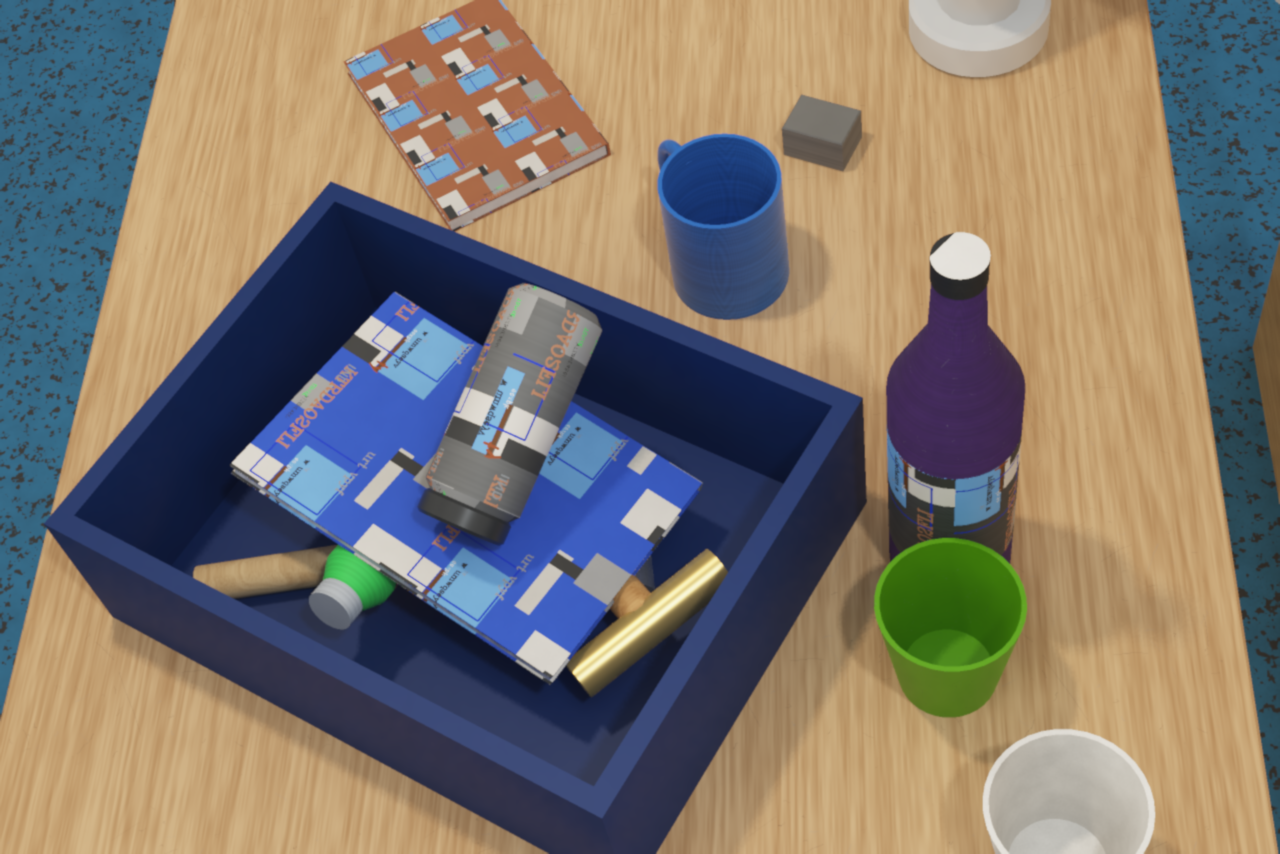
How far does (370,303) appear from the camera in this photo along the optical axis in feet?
4.449

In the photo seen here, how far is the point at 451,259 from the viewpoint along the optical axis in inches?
48.95

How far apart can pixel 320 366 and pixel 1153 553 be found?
576 millimetres

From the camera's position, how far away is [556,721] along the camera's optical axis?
116.6cm

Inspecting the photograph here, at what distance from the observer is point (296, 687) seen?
1133 millimetres

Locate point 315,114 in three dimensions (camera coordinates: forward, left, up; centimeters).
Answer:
(148.3, 25.3, 24.4)

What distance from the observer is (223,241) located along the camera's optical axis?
142.0 cm

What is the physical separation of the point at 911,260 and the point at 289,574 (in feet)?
1.576

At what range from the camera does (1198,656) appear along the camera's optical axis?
1.143 m

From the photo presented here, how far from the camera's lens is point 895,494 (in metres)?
1.112

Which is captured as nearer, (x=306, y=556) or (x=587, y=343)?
(x=587, y=343)

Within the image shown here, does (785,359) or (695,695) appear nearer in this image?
(695,695)

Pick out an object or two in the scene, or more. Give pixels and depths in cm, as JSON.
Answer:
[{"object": "bottle", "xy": [954, 414], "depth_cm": 101.7}, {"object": "book", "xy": [476, 111], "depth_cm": 144.5}]

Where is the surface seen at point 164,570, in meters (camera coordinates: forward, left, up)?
(1.121, 0.281, -0.085)

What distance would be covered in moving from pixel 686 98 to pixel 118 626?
0.572 m

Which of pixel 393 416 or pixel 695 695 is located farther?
pixel 393 416

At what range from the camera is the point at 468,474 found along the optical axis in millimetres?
1101

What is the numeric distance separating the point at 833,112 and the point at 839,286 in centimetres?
13.9
